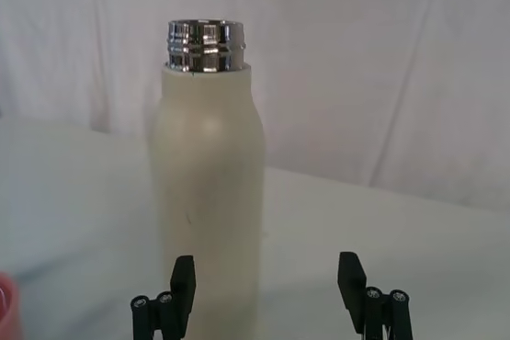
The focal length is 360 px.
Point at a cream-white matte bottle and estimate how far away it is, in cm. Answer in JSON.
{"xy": [206, 133], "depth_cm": 17.3}
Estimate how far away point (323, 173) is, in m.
0.580
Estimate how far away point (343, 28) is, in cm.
49.6
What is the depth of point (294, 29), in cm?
52.4
